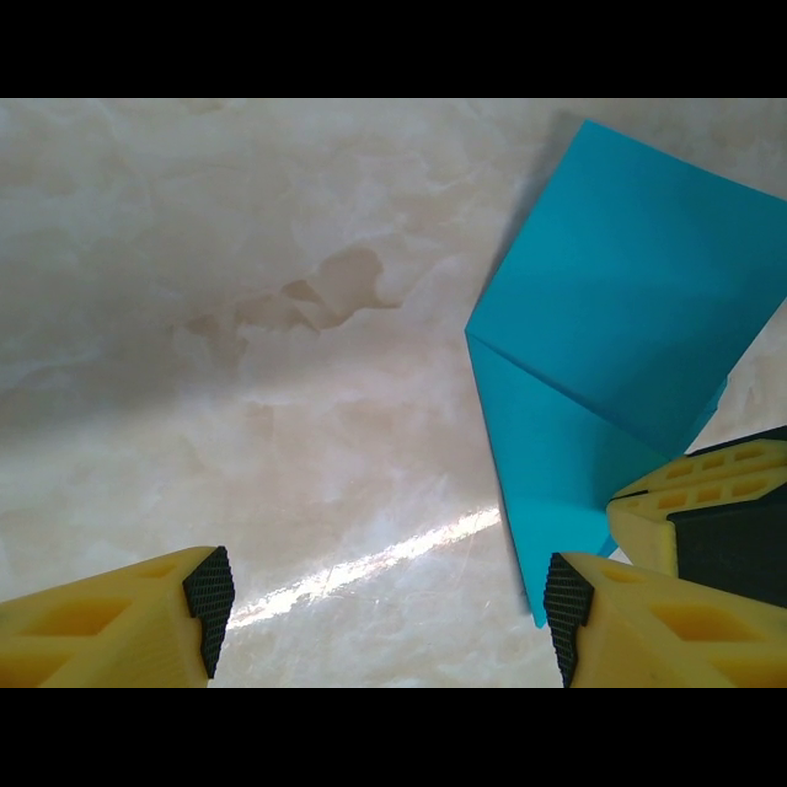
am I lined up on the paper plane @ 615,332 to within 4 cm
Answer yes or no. No.
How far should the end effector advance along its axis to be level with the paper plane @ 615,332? 11.6 cm.
